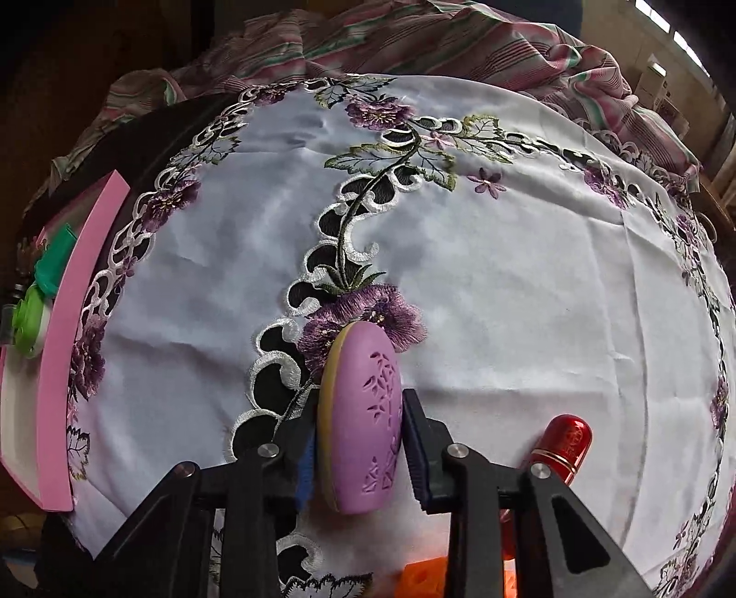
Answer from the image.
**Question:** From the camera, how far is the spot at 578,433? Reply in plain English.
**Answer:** It's roughly 9.1 cm from the lens.

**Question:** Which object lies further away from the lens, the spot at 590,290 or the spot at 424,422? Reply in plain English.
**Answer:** The spot at 590,290 is farther.

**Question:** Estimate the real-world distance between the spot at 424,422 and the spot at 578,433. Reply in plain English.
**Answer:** My estimate is 7.7 cm.

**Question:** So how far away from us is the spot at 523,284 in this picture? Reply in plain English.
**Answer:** It's 14.2 cm away.

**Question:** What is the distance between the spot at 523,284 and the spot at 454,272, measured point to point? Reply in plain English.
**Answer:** About 4.3 cm, straight-line.

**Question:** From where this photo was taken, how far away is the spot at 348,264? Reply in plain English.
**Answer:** 14.9 cm from the camera.

